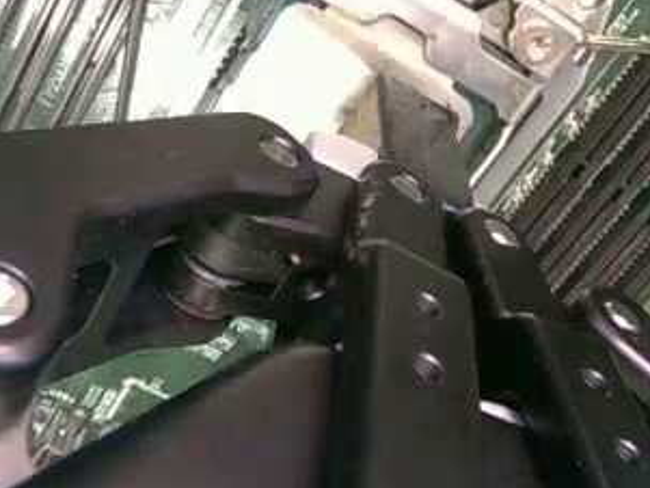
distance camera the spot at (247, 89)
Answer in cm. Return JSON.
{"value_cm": 16.5}
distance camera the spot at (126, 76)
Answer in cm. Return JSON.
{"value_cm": 17.0}
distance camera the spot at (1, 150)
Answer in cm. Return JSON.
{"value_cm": 8.5}
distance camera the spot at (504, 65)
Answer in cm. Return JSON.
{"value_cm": 16.4}
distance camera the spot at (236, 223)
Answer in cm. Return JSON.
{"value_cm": 10.6}
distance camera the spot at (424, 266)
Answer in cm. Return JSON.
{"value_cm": 10.1}
